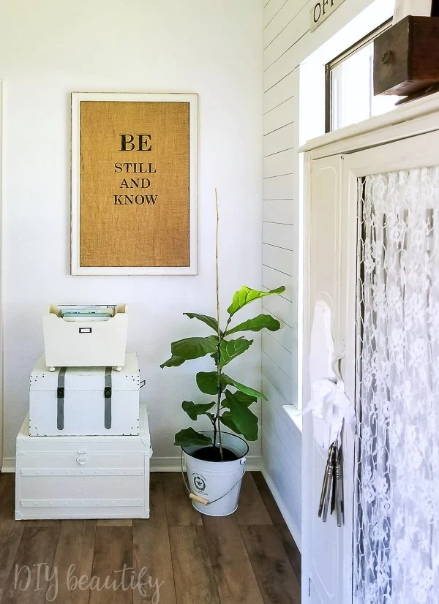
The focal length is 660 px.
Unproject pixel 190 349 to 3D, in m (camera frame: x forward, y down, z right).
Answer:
(3.01, 0.22, -0.13)

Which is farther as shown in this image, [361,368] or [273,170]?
[273,170]

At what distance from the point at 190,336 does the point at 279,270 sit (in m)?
0.72

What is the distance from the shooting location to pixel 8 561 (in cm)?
263

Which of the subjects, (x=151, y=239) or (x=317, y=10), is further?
(x=151, y=239)

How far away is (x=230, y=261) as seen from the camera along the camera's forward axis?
142 inches

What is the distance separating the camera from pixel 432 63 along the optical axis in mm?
1021

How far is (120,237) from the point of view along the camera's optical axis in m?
3.50

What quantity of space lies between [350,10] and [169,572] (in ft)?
6.96

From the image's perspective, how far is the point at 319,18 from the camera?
8.04ft

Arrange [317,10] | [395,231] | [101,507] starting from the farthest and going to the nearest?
[101,507], [317,10], [395,231]

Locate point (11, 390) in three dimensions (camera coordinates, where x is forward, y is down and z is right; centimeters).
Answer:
(357, 47, -112)

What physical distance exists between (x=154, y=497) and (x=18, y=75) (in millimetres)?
2264

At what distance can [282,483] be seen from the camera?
124 inches

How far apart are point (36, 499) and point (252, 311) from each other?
146cm

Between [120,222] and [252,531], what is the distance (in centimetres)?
168

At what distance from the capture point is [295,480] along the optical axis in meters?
2.88

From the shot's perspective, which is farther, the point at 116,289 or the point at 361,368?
the point at 116,289

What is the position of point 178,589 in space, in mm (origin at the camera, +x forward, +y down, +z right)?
(2457, 1062, -150)

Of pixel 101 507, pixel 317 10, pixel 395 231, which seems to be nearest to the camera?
pixel 395 231

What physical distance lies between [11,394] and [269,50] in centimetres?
225

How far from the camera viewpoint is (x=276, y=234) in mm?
3223

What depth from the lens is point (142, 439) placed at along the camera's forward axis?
3.05 meters
